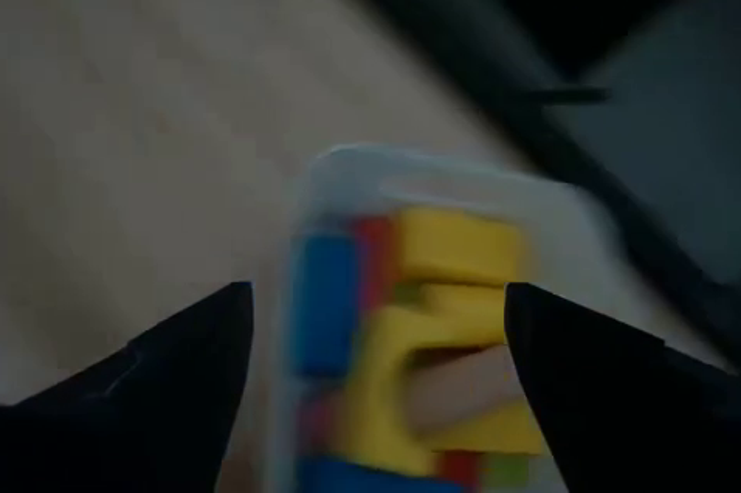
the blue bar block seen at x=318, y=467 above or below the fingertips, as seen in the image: Below.
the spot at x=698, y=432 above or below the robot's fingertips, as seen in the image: Below.
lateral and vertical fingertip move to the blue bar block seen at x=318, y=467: Left 2 centimetres; down 10 centimetres.
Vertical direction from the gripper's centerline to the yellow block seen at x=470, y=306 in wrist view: Down.
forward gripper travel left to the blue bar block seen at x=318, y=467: 5 centimetres.
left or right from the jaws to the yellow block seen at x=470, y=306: Right.
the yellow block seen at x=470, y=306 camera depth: 23 centimetres.
